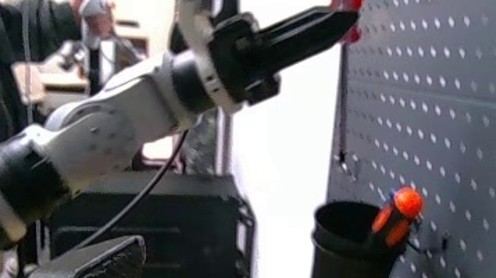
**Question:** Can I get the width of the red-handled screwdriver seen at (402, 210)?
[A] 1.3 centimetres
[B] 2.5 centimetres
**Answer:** B

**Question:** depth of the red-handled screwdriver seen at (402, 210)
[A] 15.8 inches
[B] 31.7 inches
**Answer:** A

